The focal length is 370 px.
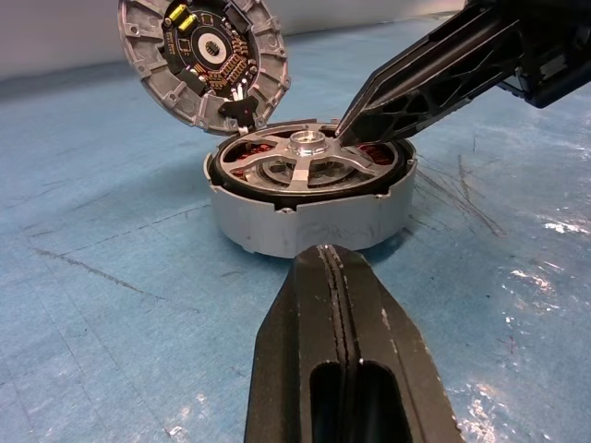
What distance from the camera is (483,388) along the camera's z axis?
0.110 m

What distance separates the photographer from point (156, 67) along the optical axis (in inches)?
6.07

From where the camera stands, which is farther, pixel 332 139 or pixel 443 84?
pixel 332 139

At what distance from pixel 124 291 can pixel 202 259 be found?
33mm

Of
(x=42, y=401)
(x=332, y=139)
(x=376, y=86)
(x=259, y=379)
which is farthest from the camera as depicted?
(x=332, y=139)

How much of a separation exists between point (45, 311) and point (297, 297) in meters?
0.115

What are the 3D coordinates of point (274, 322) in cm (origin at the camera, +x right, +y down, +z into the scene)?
(-0.4, 1.9, 7.0)

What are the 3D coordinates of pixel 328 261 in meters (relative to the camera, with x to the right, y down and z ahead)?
(0.007, 0.009, 0.085)

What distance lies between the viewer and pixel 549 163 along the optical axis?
23.5 centimetres

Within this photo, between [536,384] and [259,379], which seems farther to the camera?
[536,384]

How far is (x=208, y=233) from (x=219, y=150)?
40mm

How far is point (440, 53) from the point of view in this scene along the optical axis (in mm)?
128

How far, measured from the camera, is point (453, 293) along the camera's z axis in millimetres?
142

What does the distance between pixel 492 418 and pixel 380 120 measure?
0.105 m

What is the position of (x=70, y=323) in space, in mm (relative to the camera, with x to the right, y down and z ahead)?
(-82, 36, 130)

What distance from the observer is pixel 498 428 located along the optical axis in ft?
0.326

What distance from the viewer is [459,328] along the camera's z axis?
0.129 metres

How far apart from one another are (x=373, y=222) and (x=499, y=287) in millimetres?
58

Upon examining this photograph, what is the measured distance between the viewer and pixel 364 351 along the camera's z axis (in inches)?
2.38

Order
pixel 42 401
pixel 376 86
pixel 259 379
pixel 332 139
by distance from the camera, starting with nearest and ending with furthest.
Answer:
pixel 259 379 < pixel 42 401 < pixel 376 86 < pixel 332 139

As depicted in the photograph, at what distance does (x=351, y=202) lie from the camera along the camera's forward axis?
13.7 cm

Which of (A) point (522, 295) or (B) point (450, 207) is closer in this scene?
(A) point (522, 295)
